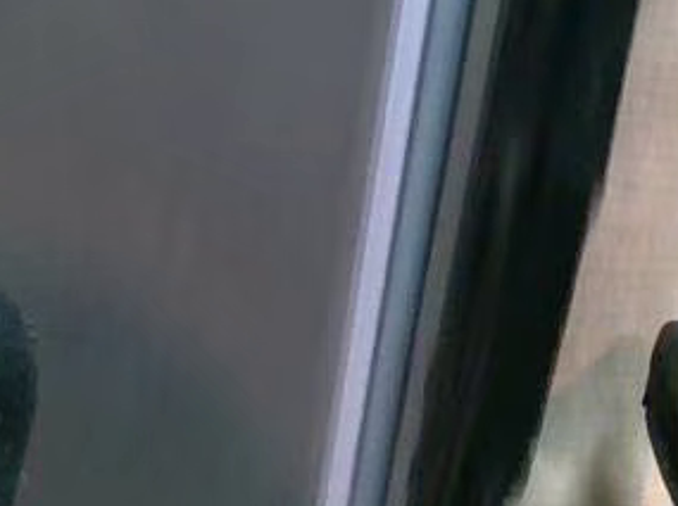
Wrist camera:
Prompt: depth from camera for the surface at 151,350
No need to be exact. Write numbers in words.
Response: twelve centimetres

Prompt: Tell me the distance between the camera and the surface at 82,110. No need to be exact. Write numbers in words.
Response: eleven centimetres

Prompt: What's the camera's distance to the surface at 24,338? No need to be exact. Write numbers in words.
Response: nine centimetres

Prompt: Range to the surface at 277,20? No need to be exact. Write numbers in words.
Response: ten centimetres

Prompt: What distance separates the surface at 67,200 from the camera? No need to be exact. Write numbers in words.
Response: eleven centimetres

Prompt: What distance is there between the surface at 151,350 and the surface at 595,70? No need to be exact. Write numbers in words.
Response: six centimetres

